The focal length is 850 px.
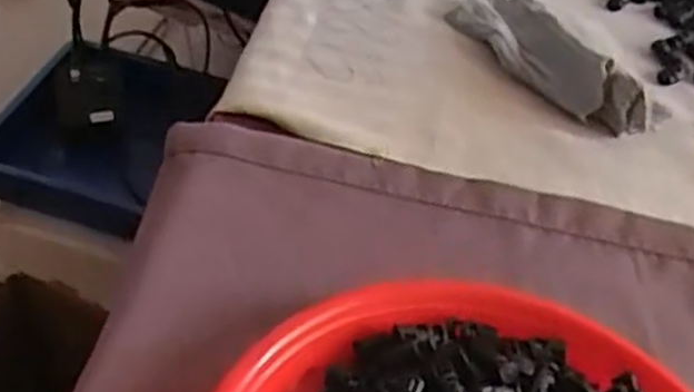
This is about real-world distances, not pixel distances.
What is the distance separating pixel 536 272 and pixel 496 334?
3.08 inches

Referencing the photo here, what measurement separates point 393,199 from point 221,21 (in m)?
0.637

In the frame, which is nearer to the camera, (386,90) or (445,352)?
(445,352)

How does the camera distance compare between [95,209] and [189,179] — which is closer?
[189,179]

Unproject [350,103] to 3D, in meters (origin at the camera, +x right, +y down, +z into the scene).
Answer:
(0.002, -0.065, 0.592)

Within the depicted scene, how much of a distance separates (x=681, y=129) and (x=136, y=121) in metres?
0.647

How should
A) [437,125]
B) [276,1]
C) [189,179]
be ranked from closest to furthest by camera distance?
[189,179], [437,125], [276,1]

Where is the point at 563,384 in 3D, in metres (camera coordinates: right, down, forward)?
(0.105, 0.092, 0.425)

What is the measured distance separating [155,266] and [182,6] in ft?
2.211

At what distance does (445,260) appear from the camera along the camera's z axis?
51.2cm

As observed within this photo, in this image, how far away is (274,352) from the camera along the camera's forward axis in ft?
1.350

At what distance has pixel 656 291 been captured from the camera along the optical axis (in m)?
0.513

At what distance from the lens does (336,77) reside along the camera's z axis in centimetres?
61.9

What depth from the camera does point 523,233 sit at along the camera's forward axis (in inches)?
20.65

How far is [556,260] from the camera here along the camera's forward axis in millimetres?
519

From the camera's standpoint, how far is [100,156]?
104.9cm

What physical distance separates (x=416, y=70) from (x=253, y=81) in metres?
0.125

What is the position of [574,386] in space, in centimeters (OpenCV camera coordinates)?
(11.1, 9.3, 42.5)

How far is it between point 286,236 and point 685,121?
314 millimetres

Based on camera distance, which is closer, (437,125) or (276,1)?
(437,125)

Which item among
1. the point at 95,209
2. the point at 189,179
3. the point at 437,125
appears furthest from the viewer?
the point at 95,209

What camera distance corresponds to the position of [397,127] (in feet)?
1.906

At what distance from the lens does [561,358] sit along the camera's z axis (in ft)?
1.437
